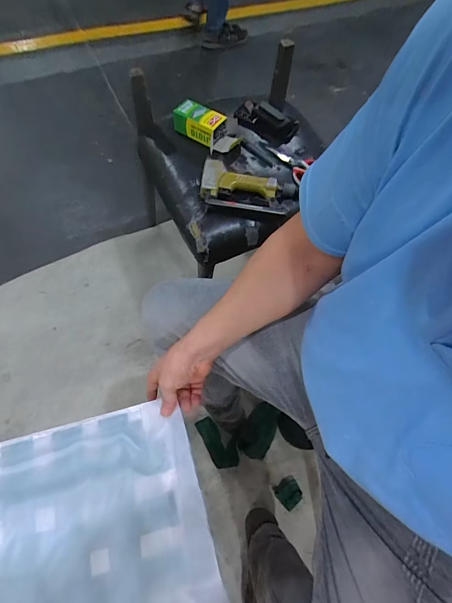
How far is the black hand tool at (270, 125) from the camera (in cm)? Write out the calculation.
Opposite edges: (240, 105), (293, 137)
Real size across the line of sight ≈ 16.0 cm
Apparent size = √((293 − 240)² + (137 − 105)²) = 62 px
Focal length ≈ 330 px
Depth = focal length × real size ÷ apparent size = 330 × 16.0 ÷ 62 = 85.2 cm
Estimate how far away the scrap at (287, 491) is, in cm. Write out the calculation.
Opposite edges: (280, 481), (298, 504)
Real size across the line of sight ≈ 8.0 cm
Apparent size = √((298 − 280)² + (504 − 481)²) = 29 px
Depth = focal length × real size ÷ apparent size = 330 × 8.0 ÷ 29 = 91.0 cm
